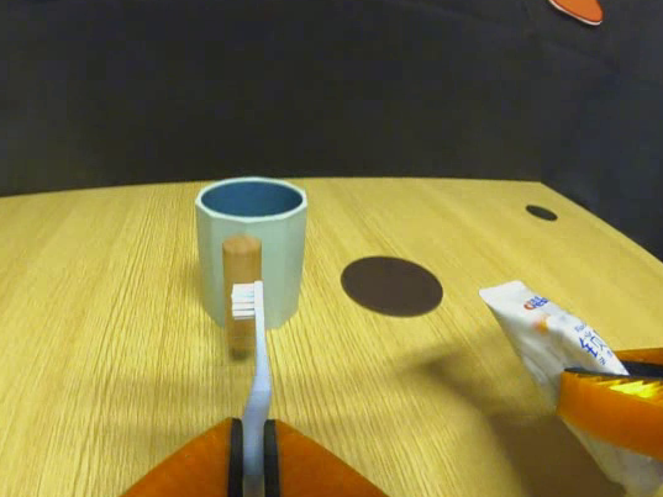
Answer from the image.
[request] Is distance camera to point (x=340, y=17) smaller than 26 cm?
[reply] no
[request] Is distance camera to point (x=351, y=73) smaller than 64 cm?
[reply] yes
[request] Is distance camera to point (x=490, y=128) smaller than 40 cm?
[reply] no
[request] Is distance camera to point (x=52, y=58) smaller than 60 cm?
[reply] yes
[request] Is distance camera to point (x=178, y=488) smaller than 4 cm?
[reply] no
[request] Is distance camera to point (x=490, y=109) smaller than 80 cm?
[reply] yes
